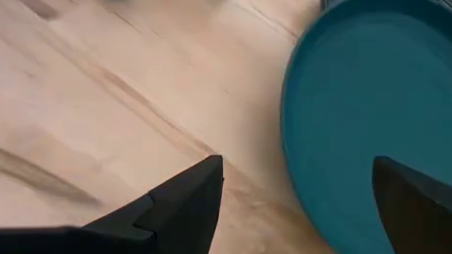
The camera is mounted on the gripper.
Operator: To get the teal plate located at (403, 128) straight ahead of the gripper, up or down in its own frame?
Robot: Down
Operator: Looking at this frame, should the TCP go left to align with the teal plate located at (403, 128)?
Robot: No
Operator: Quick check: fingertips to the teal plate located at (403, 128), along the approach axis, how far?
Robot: 105 millimeters
